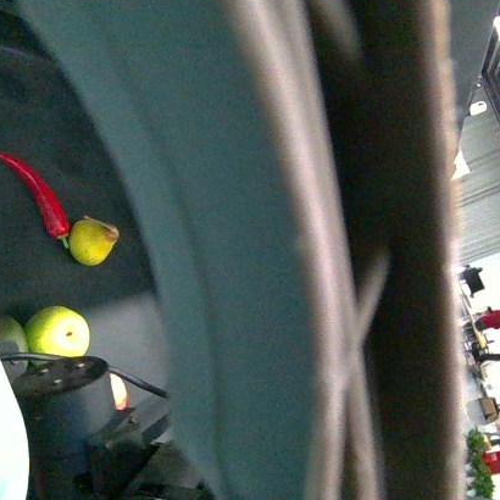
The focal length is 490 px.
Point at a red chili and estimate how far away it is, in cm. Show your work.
Position in the image: (38, 194)
Opposite edges: (9, 152), (65, 234)
Span in the image = √((65 - 9)² + (234 - 152)²) = 99 px
Physical span ≈ 13.9 cm
Distance = focal length × physical span / span in the image = 490 × 13.9 / 99 = 68.8 cm
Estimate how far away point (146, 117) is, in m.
0.06
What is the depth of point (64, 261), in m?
0.73
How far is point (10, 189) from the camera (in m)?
0.69
